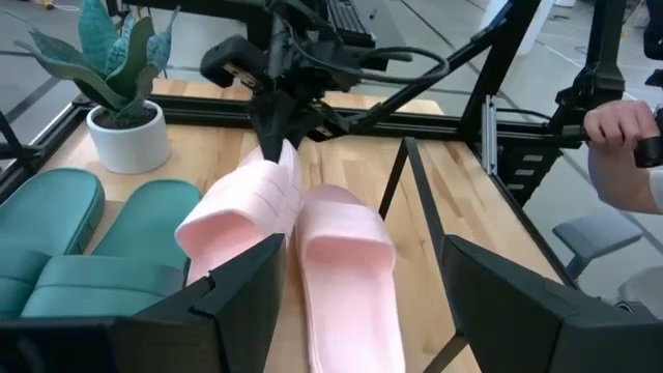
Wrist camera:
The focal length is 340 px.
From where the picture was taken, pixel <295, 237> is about 37.7 cm away.
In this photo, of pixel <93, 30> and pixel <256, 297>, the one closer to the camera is pixel <256, 297>.
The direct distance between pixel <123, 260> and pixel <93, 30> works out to 34.8 cm.
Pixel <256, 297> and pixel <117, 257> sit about 28.9 cm from each other.
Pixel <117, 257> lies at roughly 30.1 cm from the camera.
